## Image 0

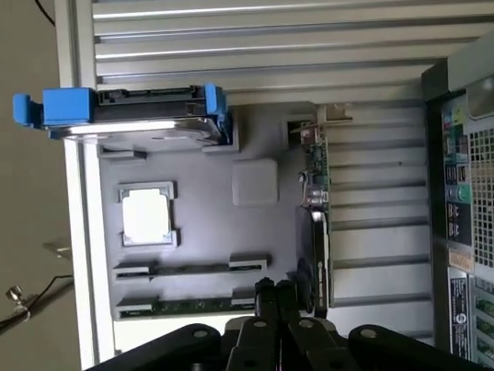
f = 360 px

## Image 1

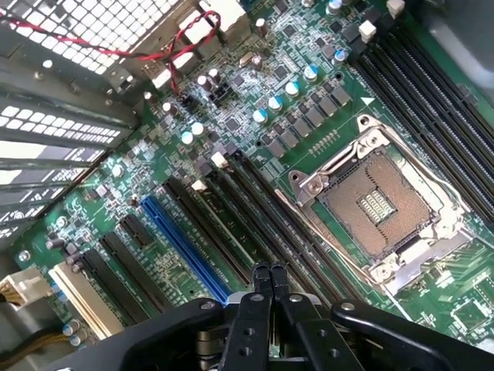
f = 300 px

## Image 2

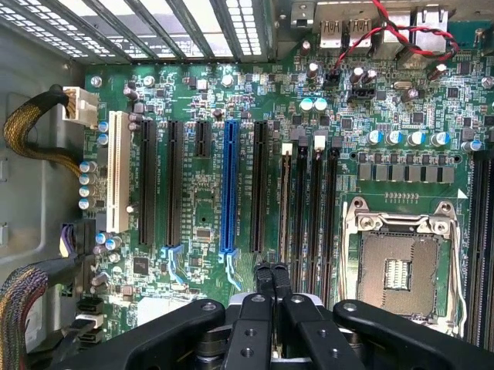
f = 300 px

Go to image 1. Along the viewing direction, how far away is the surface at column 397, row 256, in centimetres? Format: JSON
{"answer_cm": 19.2}

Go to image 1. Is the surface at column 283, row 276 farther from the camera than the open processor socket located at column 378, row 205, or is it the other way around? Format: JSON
{"answer": "open processor socket located at column 378, row 205"}

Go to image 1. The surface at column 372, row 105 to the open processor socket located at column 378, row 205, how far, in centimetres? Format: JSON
{"answer_cm": 6.4}

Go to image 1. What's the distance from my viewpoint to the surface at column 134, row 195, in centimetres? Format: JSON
{"answer_cm": 21.5}

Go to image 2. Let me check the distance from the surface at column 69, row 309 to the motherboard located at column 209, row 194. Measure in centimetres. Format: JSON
{"answer_cm": 14.0}

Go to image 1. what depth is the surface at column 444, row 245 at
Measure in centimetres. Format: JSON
{"answer_cm": 18.0}

